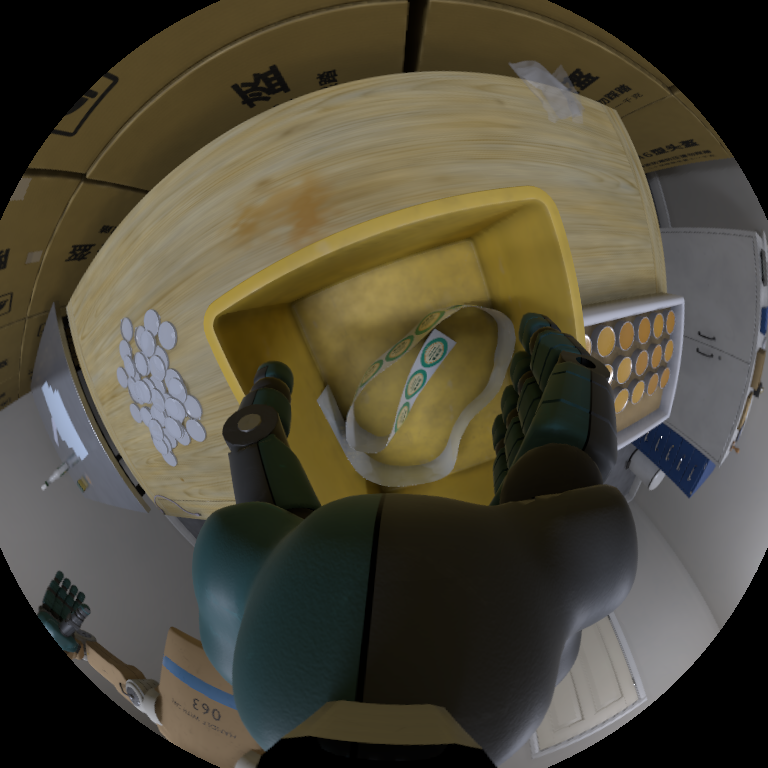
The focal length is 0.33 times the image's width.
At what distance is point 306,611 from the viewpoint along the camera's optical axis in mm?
18

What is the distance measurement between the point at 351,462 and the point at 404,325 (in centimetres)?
21.3

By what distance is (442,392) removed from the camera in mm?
375

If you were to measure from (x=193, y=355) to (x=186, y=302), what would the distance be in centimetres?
9.6

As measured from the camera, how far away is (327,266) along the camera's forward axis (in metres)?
0.187

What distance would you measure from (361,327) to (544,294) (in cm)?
23.4

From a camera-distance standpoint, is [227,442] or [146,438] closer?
[227,442]

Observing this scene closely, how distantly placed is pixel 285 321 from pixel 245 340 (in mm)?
103

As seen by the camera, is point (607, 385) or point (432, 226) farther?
point (432, 226)

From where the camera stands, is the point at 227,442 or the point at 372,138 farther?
the point at 372,138

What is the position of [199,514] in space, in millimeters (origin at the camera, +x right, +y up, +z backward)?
(-537, -380, -523)

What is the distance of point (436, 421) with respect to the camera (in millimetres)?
393

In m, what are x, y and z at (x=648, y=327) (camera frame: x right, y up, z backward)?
(0.493, 0.105, -0.272)

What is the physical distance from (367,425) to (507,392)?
26.4 cm

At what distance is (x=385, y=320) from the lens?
33.6cm

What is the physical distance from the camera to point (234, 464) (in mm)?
93

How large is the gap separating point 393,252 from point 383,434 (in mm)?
274

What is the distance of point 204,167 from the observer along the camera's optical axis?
232 millimetres

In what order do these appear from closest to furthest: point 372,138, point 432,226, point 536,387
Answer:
point 536,387 → point 432,226 → point 372,138

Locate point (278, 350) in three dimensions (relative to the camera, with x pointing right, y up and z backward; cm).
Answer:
(-11.8, 3.7, -26.3)

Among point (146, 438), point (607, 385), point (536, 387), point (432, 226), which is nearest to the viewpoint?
point (607, 385)

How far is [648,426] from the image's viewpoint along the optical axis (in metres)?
0.338

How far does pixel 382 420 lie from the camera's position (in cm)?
39.3
